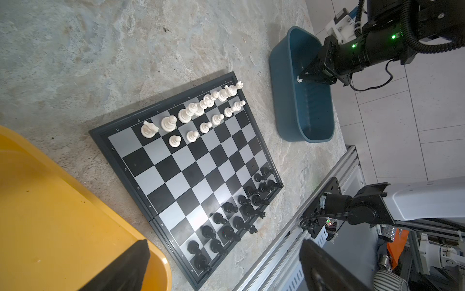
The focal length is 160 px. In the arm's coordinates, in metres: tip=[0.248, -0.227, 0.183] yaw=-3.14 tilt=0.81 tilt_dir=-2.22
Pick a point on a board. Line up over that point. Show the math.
Board: pixel (191, 173)
Where the gripper would land: (161, 210)
Gap right in the image ~ 0.042 m
Gap up in the image ~ 0.047 m
Image right, in the arm's axes = (cos(yaw), sin(yaw)) = (cos(-3.14), sin(-3.14)) = (-1.000, -0.002)
Image up, in the arm's axes = (-sin(yaw), cos(yaw)) = (0.002, -1.000)
Move = gap right * image right + gap up * image up = 0.042 * (-1.000, -0.002) + 0.047 * (0.002, -1.000) = (-0.042, -0.047) m
Target = tip + move = (0.248, -0.227) + (-0.042, -0.047) = (0.206, -0.274) m
Length of the move = sqrt((-0.042)**2 + (-0.047)**2) = 0.063 m
Lined up already (within 0.02 m)? 0.063 >= 0.02, so no
